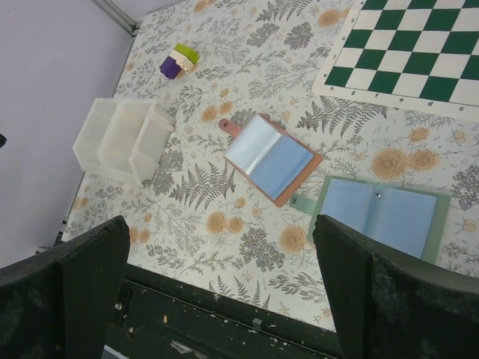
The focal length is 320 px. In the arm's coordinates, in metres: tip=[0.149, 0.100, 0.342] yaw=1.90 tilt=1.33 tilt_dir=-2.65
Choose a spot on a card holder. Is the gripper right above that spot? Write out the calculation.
Card holder: at (274, 160)
Where the gripper would land: (370, 286)
Gap right in the picture ≈ -0.114 m
Gap up in the picture ≈ 0.208 m
Picture right, in the arm's axes = (cos(yaw), sin(yaw)) = (cos(1.90), sin(1.90)) = (-0.323, 0.946)
Picture up, in the arm's axes = (-sin(yaw), cos(yaw)) = (-0.946, -0.323)
Move = gap right × picture right + gap up × picture up = -0.114 × (-0.323, 0.946) + 0.208 × (-0.946, -0.323) = (-0.160, -0.175) m
New position = tip + move = (0.149, 0.100) + (-0.160, -0.175) = (-0.011, -0.075) m
Length of the move = √((-0.160)² + (-0.175)²) = 0.237 m
Lined up (within 0.02 m)? 0.237 ≥ 0.02, so no
